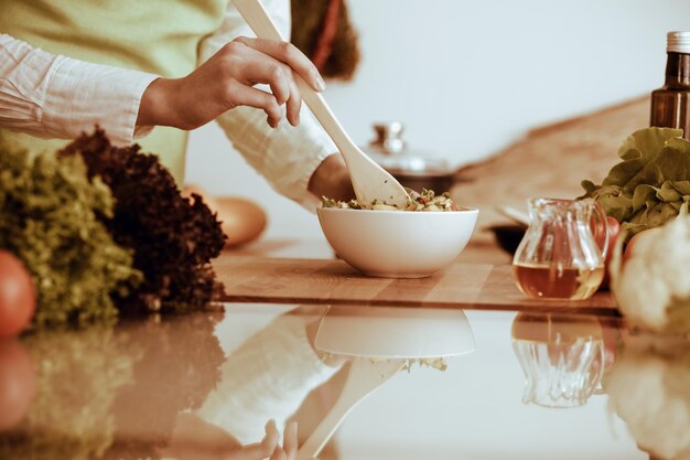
Q: What does the glass pitcher near <562, 249> measure across? Roughly is fine.
A: 0.1 metres.
Q: From this vantage point, how far off is the white ceramic bowl near <397, 239>? Roughly is fine.
A: 1.4 metres.
Q: Which one is closer up, the dark cooking pot near <408, 160> or the glass pitcher near <562, 249>?
A: The glass pitcher.
